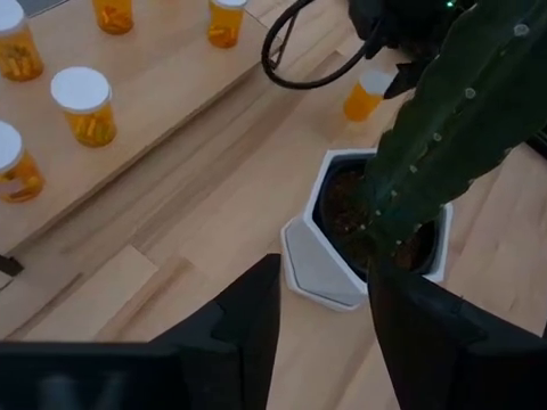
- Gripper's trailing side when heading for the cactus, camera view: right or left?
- Left.
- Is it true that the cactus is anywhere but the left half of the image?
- Yes.
